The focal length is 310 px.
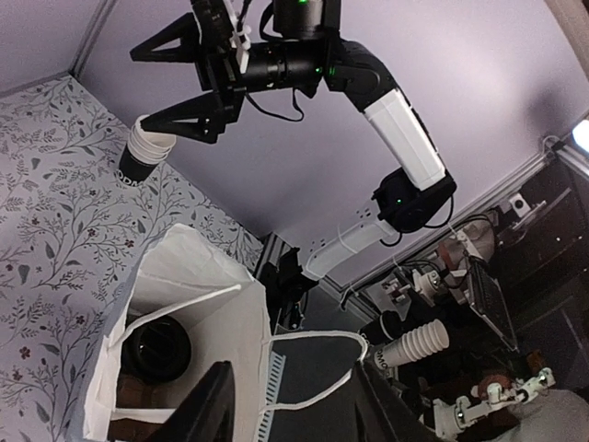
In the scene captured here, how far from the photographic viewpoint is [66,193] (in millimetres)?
473

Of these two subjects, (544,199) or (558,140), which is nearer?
(558,140)

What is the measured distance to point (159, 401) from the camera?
13.73 inches

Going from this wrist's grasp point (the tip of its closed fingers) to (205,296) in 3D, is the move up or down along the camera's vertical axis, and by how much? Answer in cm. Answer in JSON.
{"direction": "down", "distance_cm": 3.7}

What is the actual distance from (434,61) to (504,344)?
25.82 inches

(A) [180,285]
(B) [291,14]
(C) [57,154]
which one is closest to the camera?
(B) [291,14]

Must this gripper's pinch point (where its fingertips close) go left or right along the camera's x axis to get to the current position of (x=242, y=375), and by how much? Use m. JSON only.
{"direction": "left", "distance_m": 0.049}

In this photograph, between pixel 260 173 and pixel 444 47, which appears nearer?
pixel 444 47

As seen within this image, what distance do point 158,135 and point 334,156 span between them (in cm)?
39.6

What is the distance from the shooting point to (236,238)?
750 millimetres

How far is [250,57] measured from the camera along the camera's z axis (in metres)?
0.293

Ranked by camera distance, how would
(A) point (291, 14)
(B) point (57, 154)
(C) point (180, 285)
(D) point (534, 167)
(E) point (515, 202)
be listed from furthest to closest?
(E) point (515, 202) > (D) point (534, 167) > (B) point (57, 154) > (C) point (180, 285) > (A) point (291, 14)

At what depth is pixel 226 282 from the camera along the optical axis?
331 millimetres

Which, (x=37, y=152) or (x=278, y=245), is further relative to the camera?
(x=278, y=245)

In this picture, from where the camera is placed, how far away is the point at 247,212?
84.4 cm

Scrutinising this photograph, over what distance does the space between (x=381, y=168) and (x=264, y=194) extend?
0.990ft

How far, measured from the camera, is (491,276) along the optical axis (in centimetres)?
85.7

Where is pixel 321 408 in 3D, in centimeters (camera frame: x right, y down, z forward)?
(6.5, 41.8, 59.6)

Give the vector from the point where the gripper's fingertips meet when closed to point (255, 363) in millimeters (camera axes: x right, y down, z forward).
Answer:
(-35, 87, 181)

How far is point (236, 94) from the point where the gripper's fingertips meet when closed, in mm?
251

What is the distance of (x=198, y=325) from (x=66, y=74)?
0.732 metres

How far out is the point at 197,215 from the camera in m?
0.699

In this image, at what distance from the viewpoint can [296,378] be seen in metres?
0.608

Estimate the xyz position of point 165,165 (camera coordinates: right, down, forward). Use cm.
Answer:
(-30.7, -12.4, 71.3)

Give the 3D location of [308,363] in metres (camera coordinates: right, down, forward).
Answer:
(0.038, 0.332, 0.659)

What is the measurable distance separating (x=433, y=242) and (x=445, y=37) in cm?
50.8
